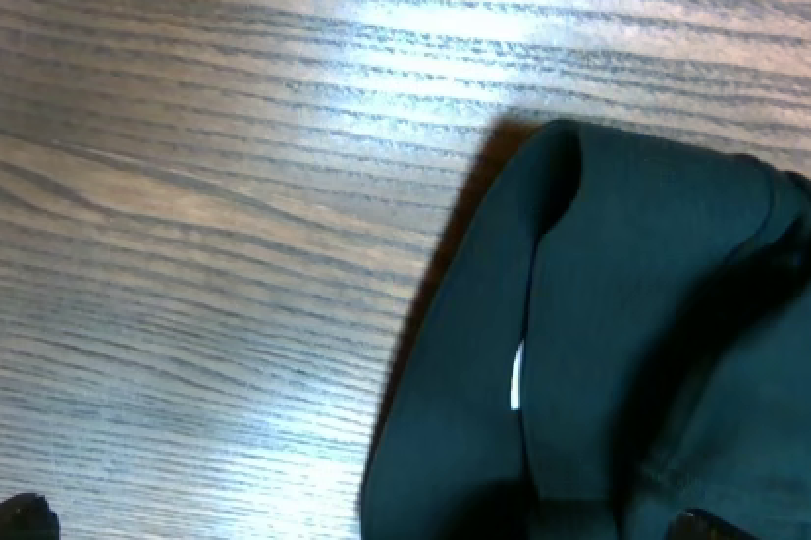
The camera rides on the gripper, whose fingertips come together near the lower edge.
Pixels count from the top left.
Input: lateral delta fingertips to the black garment at pixel (756, 370)
Don't use digits.
Output: Twelve centimetres to the right
Input: Depth to the black garment at pixel (756, 370), please. Don't use digits.
Output: Nineteen centimetres
